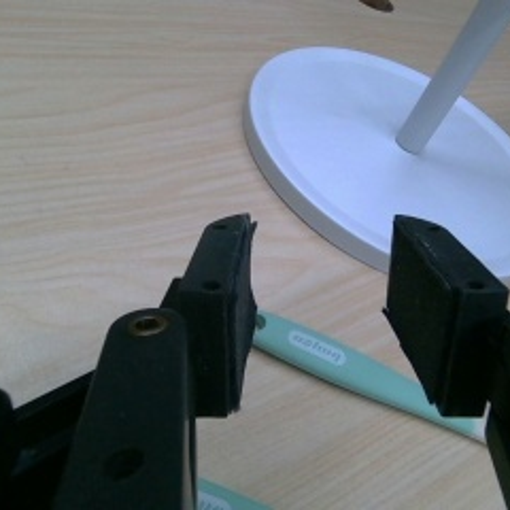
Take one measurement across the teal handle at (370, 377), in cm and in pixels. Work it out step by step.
Physical size ~ 1.4 cm
Edges: (363, 395), (377, 364)
Size in the image = sqrt((377 - 363)**2 + (395 - 364)**2) = 34 px
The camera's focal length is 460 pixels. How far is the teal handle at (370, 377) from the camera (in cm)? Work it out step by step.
Depth = focal length * physical size / size in the image = 460 * 1.4 / 34 = 18.9 cm
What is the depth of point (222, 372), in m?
0.08
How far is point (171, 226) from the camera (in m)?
0.20
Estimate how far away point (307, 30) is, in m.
0.37
